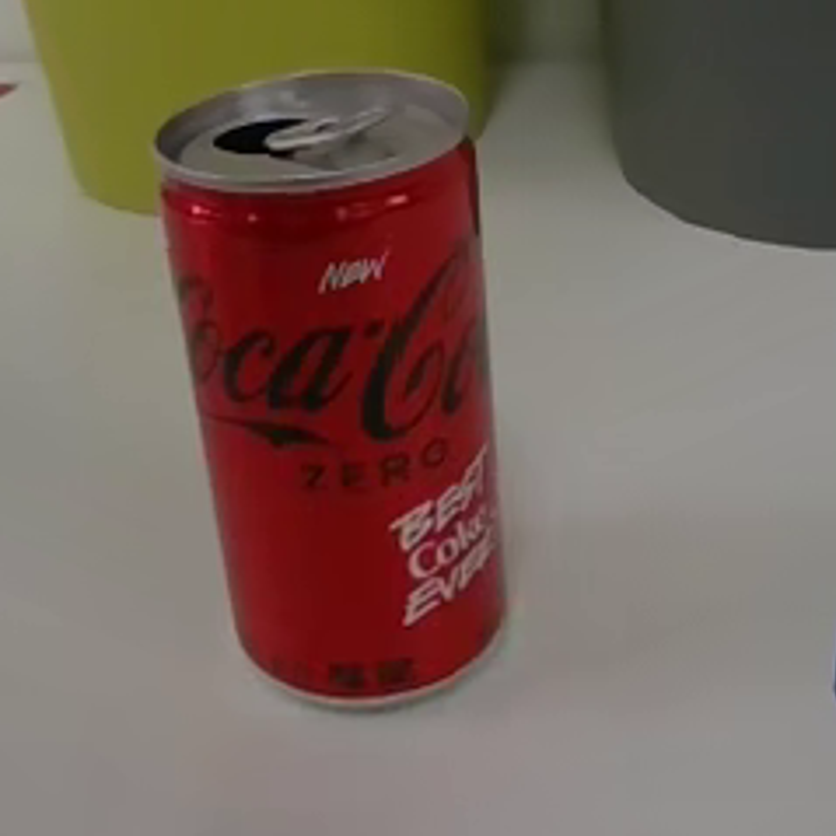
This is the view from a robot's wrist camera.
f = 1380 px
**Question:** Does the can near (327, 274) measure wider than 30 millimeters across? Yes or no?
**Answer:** yes

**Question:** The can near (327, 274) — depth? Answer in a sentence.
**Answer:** From the viewpoint of this photo, the can near (327, 274) is 8.1 inches away.

